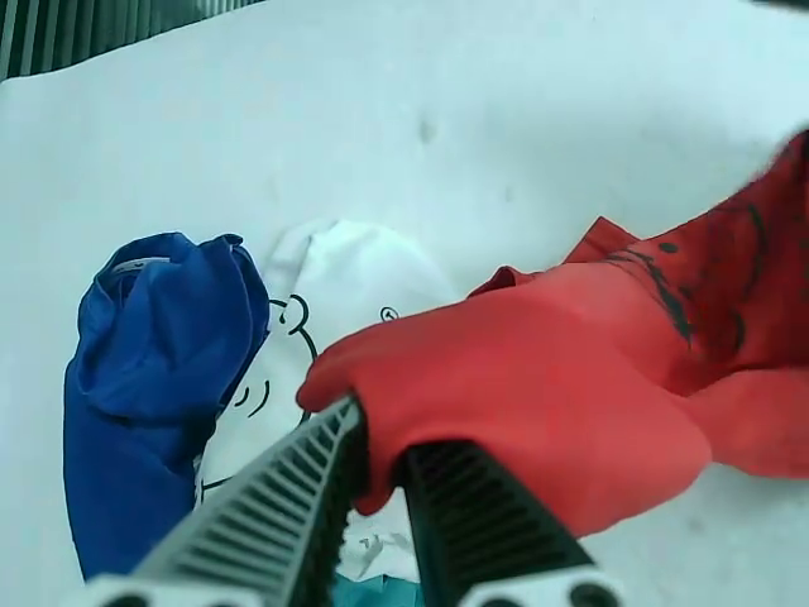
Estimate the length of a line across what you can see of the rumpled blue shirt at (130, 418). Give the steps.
Physical span ≈ 18.6 cm
Edges: (75, 549), (206, 242)
Apparent span = √((206 - 75)² + (549 - 242)²) = 334 px
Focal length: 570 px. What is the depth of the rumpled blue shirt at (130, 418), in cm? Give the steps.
Distance = focal length × physical span / apparent span = 570 × 18.6 / 334 = 31.7 cm
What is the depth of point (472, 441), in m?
0.114
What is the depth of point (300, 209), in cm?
39.4
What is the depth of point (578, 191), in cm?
34.0
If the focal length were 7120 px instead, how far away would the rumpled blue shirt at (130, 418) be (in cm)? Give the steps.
Distance = focal length × physical span / apparent span = 7120 × 18.6 / 334 = 396.5 cm
